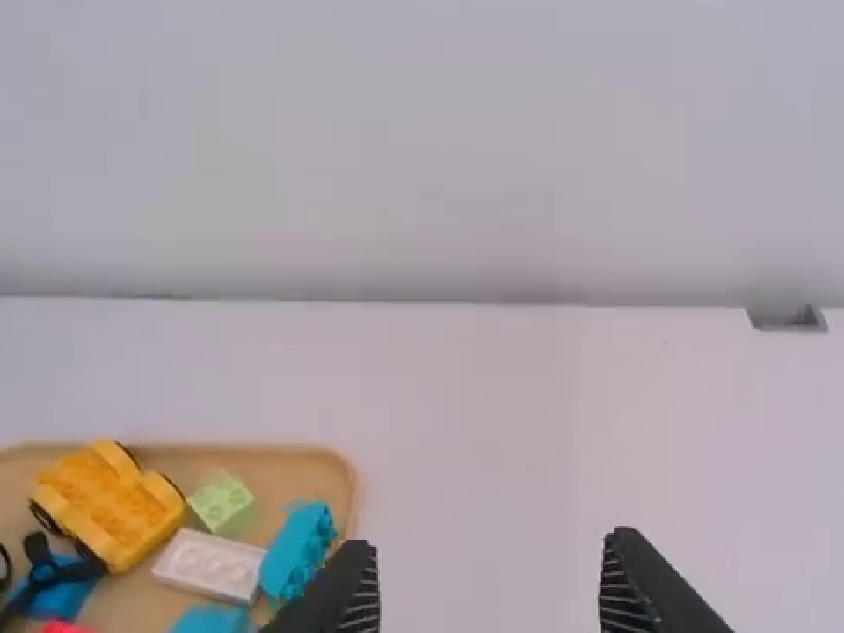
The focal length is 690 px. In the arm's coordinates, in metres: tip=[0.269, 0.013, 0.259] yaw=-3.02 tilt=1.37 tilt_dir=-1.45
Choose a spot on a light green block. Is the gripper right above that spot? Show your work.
Light green block: at (222, 502)
Going straight down, the gripper lands: below the picture
Gap right in the picture: about -0.171 m
Gap up in the picture: about 0.217 m
Picture right, in the arm's axes = (cos(yaw), sin(yaw)) = (cos(-3.02), sin(-3.02)) = (-0.993, -0.121)
Picture up, in the arm's axes = (-sin(yaw), cos(yaw)) = (0.121, -0.993)
Move = gap right * picture right + gap up * picture up = -0.171 * (-0.993, -0.121) + 0.217 * (0.121, -0.993) = (0.196, -0.195) m
Target = tip + move = (0.269, 0.013) + (0.196, -0.195) = (0.465, -0.182) m
Length of the move = sqrt(0.196^2 + (-0.195)^2) = 0.276 m
Lined up (within 0.02 m)? 0.276 >= 0.02, so no
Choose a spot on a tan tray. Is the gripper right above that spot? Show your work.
Tan tray: at (271, 466)
Going straight down, the gripper lands: below the picture
Gap right in the picture: about -0.153 m
Gap up in the picture: about 0.258 m
Picture right, in the arm's axes = (cos(yaw), sin(yaw)) = (cos(-3.02), sin(-3.02)) = (-0.993, -0.121)
Picture up, in the arm's axes = (-sin(yaw), cos(yaw)) = (0.121, -0.993)
Move = gap right * picture right + gap up * picture up = -0.153 * (-0.993, -0.121) + 0.258 * (0.121, -0.993) = (0.183, -0.238) m
Target = tip + move = (0.269, 0.013) + (0.183, -0.238) = (0.452, -0.225) m
Length of the move = sqrt(0.183^2 + (-0.238)^2) = 0.300 m
Lined up (within 0.02 m)? 0.300 >= 0.02, so no
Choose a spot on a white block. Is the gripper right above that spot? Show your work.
White block: at (211, 565)
Going straight down, the gripper lands: below the picture
Gap right in the picture: about -0.168 m
Gap up in the picture: about 0.178 m
Picture right, in the arm's axes = (cos(yaw), sin(yaw)) = (cos(-3.02), sin(-3.02)) = (-0.993, -0.121)
Picture up, in the arm's axes = (-sin(yaw), cos(yaw)) = (0.121, -0.993)
Move = gap right * picture right + gap up * picture up = -0.168 * (-0.993, -0.121) + 0.178 * (0.121, -0.993) = (0.188, -0.156) m
Target = tip + move = (0.269, 0.013) + (0.188, -0.156) = (0.457, -0.143) m
Length of the move = sqrt(0.188^2 + (-0.156)^2) = 0.244 m
Lined up (within 0.02 m)? 0.244 >= 0.02, so no
